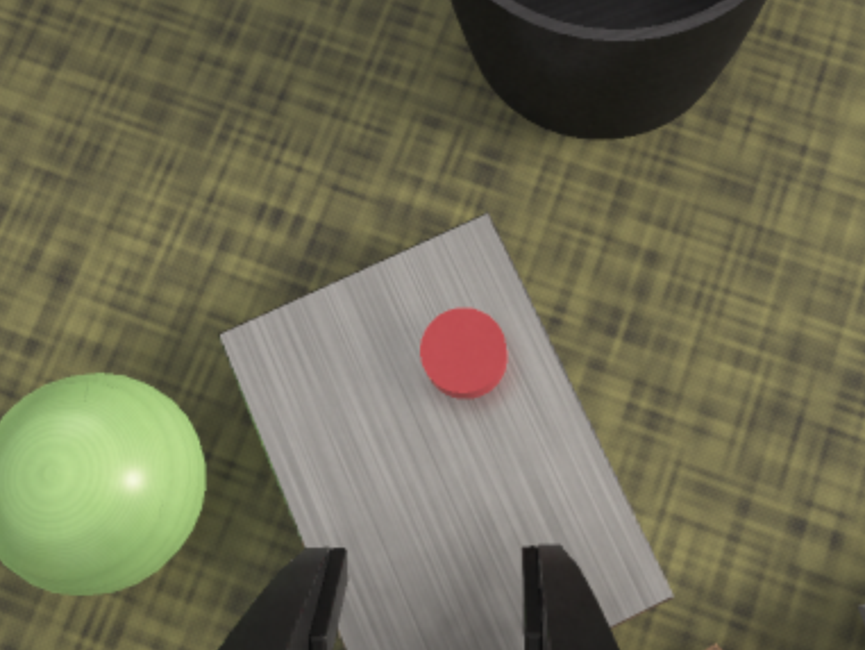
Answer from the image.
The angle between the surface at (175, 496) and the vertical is 23°.
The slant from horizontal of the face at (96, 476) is 22°.
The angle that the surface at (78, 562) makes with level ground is 49°.
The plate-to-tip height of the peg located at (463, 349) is 0.3 inches.
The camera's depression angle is 77°.
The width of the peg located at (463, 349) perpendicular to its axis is 0.7 inches.
